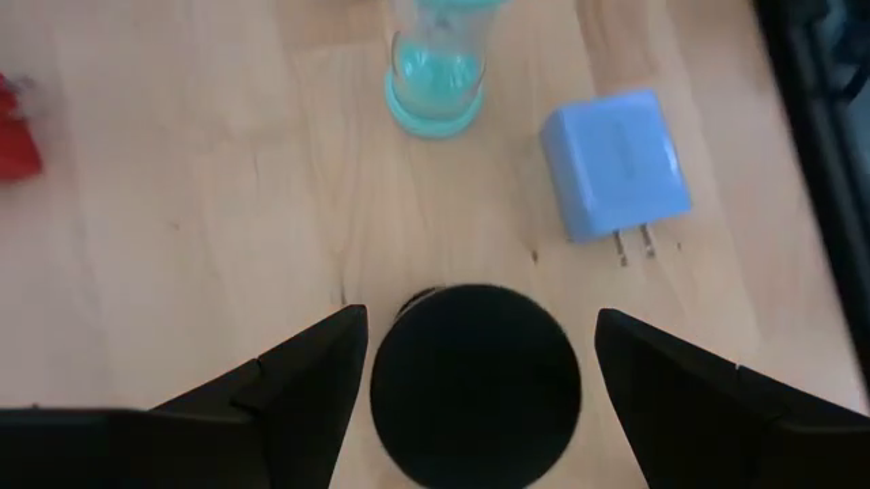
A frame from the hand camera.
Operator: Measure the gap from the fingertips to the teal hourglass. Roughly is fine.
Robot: My estimate: 4 inches.
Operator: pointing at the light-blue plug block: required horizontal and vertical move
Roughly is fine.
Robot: Correction is 2 inches to the right and 1 inch up.
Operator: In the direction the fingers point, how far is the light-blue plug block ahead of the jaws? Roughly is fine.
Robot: 3 inches or so.
